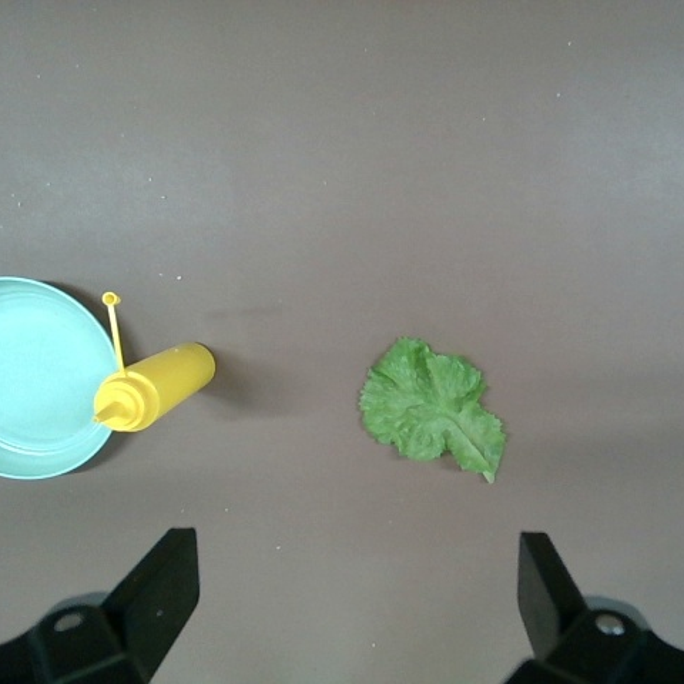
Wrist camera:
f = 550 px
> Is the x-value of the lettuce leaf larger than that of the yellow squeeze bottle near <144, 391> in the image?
yes
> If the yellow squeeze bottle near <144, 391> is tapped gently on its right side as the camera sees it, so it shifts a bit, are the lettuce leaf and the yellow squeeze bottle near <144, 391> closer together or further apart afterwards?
further apart
